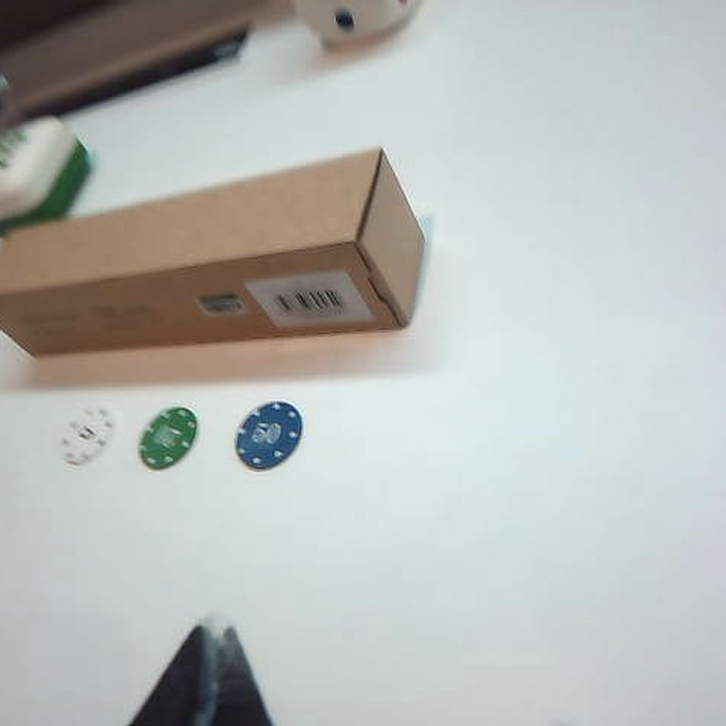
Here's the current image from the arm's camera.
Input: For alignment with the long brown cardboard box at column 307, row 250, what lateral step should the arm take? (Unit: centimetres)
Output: Right: 1.8 cm
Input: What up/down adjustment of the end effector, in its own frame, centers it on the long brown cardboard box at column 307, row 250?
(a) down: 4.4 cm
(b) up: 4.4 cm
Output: a
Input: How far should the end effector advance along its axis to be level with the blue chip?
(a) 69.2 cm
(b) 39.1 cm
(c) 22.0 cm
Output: c
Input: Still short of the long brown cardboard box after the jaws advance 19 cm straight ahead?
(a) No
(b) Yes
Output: b
